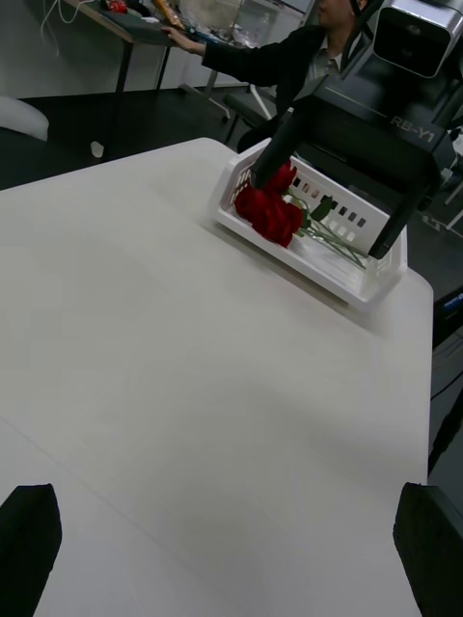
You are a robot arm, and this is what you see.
Point (42, 361) further away than point (112, 25)? Write 1 for yes and 0 for no.
0
Estimate the distance that separates point (293, 483) and point (172, 134). (in cm) Tell me briefly.
291.0 centimeters or so.
Depth of point (172, 134) from the viewer? (in cm) Tell me briefly.
Approximately 284.9 centimeters.
Which sits in front relative to the camera, point (247, 98) or point (309, 426)? Answer in a sentence.
The closer one is point (309, 426).
Point (293, 483) — depth? (in cm) Tell me briefly.
41.7 centimeters from the camera.
Please compute the straight-line distance between point (112, 25) and point (42, 361). (in cm) Tell me briefly.
Around 172.8 centimeters.
How far does the camera sit from point (15, 477)? (in cm) Answer in a sentence.
The camera is 31.5 centimeters from point (15, 477).
